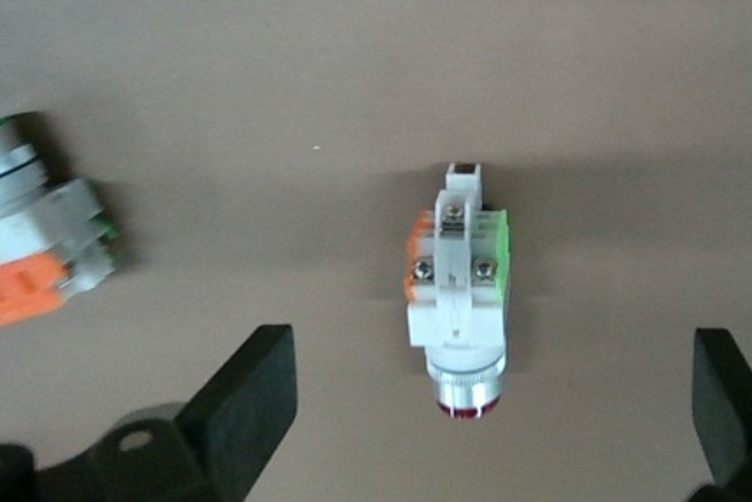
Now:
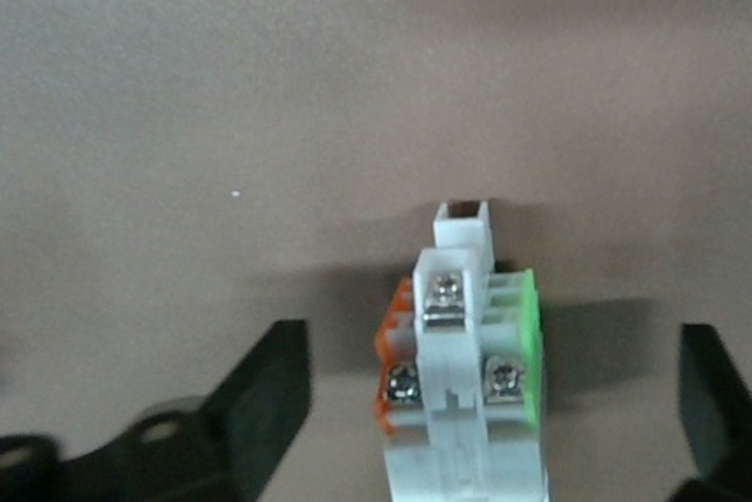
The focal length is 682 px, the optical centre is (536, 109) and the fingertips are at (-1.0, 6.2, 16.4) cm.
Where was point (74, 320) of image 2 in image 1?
[199, 220]
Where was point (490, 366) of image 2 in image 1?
[477, 262]
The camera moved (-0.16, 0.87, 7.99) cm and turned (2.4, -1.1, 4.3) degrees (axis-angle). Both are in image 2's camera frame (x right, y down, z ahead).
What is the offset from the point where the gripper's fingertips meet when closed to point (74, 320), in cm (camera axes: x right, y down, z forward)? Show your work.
Same point in image 1: (199, 220)
Lens distortion: small
Without the rotation = (199, 220) rotated by (-2.4, 1.1, -4.3) degrees = (223, 273)
Shift in x = 223 - 74 = 149 px
Pixels from centre = 223 - 536 = -313 px
Depth = (focal length * move right - pixels from centre * move ahead) / shift = (682 * (-0.16) - (-313) * 7.99) / 149 = (-109.12 - (-2500.87)) / 149 = 2391.75 / 149 = 16.1 cm
Right of the camera ≈ -11.1 cm
Down from the camera ≈ 5.0 cm
Offset = (right, down, depth) - fingertips = (-11.1, 5.0, 16.1) - (-1.0, 6.2, 16.4) = (-10.1, -1.2, -0.3) cm
Between the fingers? no
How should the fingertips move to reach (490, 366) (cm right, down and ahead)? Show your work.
Same point in image 1: (477, 262)
Lens distortion: small
Without the rotation = (477, 262) rotated by (-2.4, 1.1, -4.3) degrees = (502, 296)
Shift in y = 296 - 366 = -70 px
Pixels from centre = 296 - 109 = 187 px
Depth = (focal length * move down - pixels from centre * move ahead) / shift = (682 * 0.87 - 187 * 7.99) / (-70) = (593.34 - 1494.13) / (-70) = -900.79 / (-70) = 12.9 cm
Right of the camera = (x - centre x) * depth / focal length = (490 - 536) * 12.9 / 682 = -0.9 cm
Down from the camera = (y - centre y) * depth / focal length = (366 - 109) * 12.9 / 682 = 4.9 cm
Offset = (right, down, depth) - fingertips = (-0.9, 4.9, 12.9) - (-1.0, 6.2, 16.4) = (0.1, -1.3, -3.5) cm
Between the fingers? maybe
